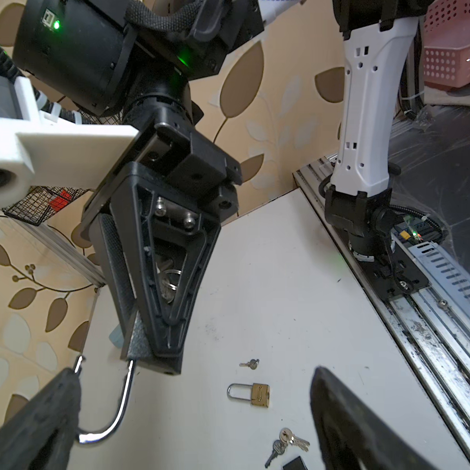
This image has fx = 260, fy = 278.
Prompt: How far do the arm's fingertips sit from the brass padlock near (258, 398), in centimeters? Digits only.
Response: 39.1

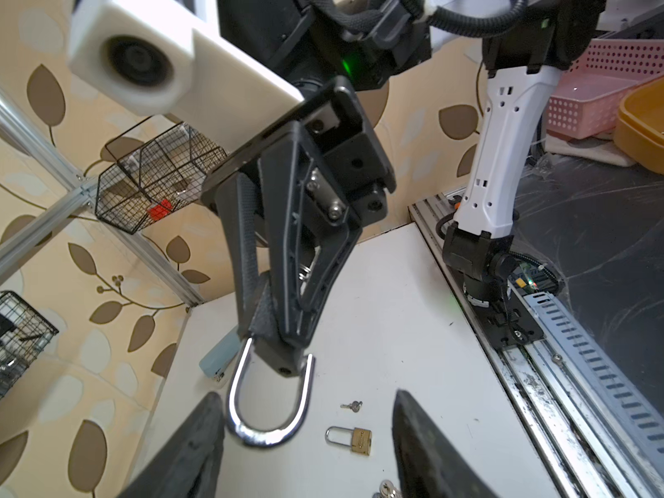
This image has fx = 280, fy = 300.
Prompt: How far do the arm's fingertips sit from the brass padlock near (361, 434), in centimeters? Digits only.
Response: 39.5

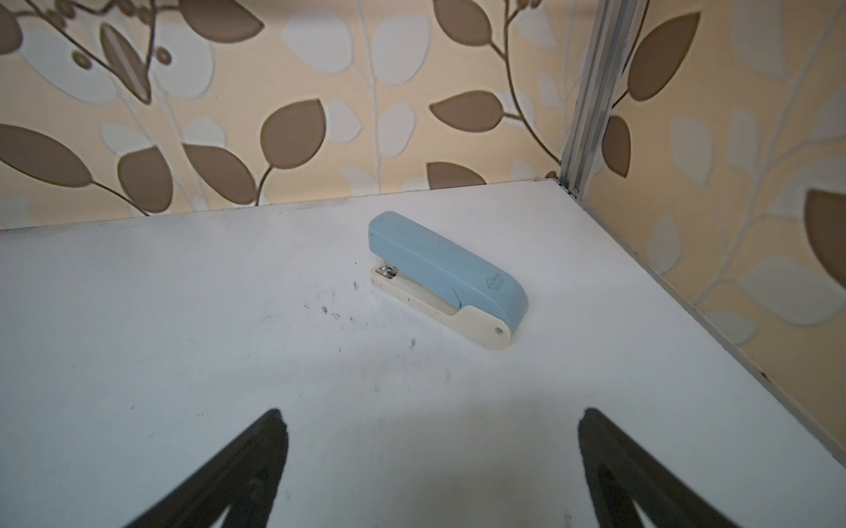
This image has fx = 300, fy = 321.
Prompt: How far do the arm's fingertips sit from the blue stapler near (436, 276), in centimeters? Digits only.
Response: 14.9

